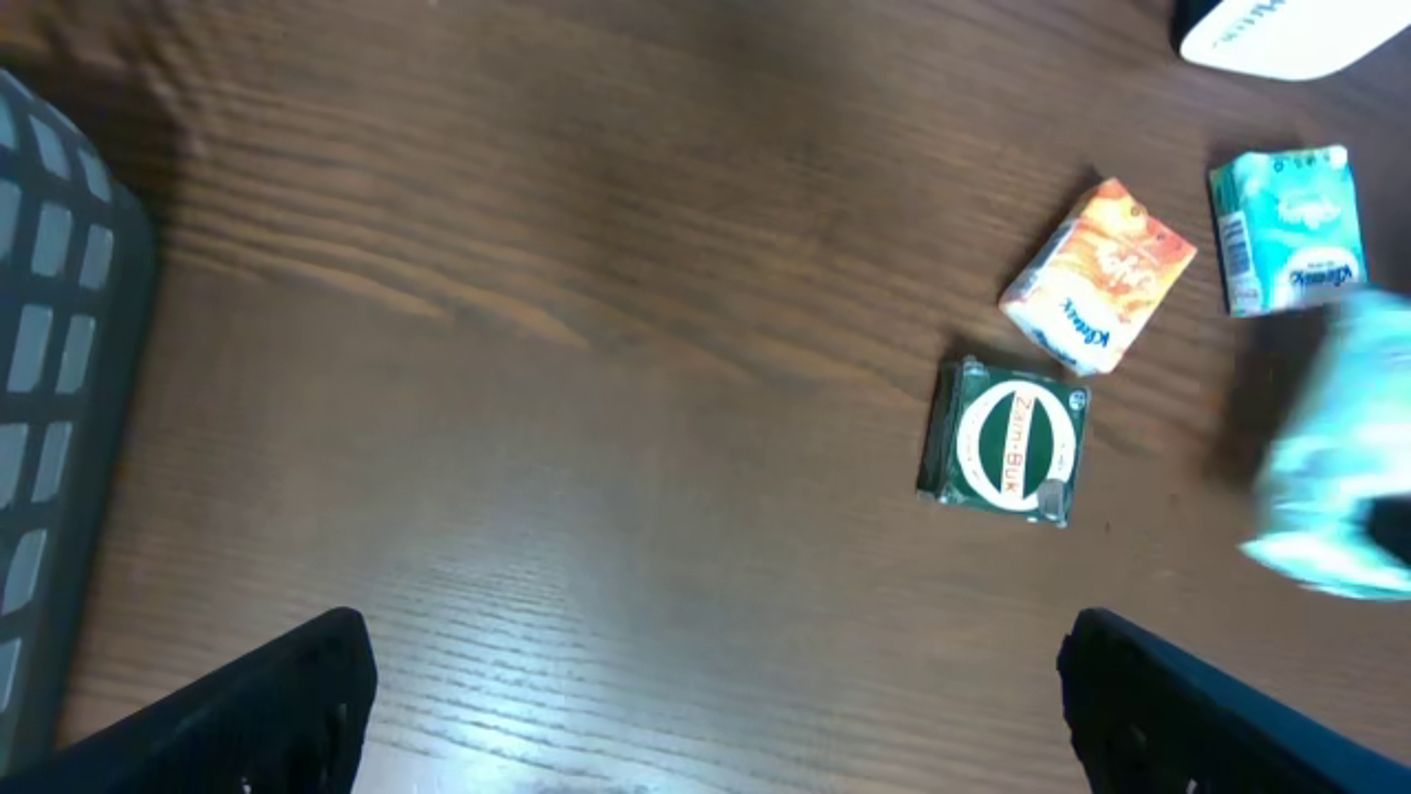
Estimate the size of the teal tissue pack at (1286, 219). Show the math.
Real span ≈ 7.4 cm
Edges: (1277, 151), (1298, 308)
Span in the image = √((1298 − 1277)² + (308 − 151)²) = 158 px
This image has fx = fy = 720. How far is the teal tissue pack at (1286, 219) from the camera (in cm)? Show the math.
Depth = focal length × real span / span in the image = 720 × 7.4 / 158 = 33.7 cm
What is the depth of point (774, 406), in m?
0.32
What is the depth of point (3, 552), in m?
0.22
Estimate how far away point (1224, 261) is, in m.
0.35
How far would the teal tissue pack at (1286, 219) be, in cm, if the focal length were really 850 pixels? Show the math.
Depth = focal length × real span / span in the image = 850 × 7.4 / 158 = 39.8 cm
